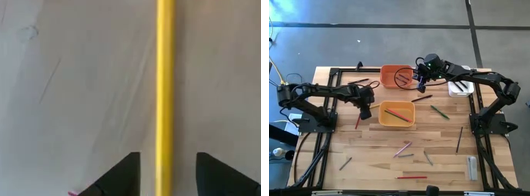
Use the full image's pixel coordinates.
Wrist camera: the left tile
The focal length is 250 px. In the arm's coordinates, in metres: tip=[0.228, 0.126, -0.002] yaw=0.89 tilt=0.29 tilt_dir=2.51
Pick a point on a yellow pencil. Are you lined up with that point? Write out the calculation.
Yellow pencil: pixel (164, 96)
Going straight down, the gripper lands at: (170, 159)
Error right in the picture: about -0.003 m
Error up in the picture: about 0.030 m
Picture right, in the arm's axes = (cos(yaw), sin(yaw)) = (cos(0.89), sin(0.89)) = (0.629, 0.777)
Picture up, in the arm's axes = (-sin(yaw), cos(yaw)) = (-0.777, 0.629)
Move = error right * picture right + error up * picture up = -0.003 * (0.629, 0.777) + 0.030 * (-0.777, 0.629) = (-0.025, 0.017) m
Goal = tip + move = (0.228, 0.126) + (-0.025, 0.017) = (0.203, 0.143) m
Length of the move = sqrt((-0.025)^2 + 0.017^2) = 0.030 m
Lined up (within 0.02 m)? 0.030 >= 0.02, so no
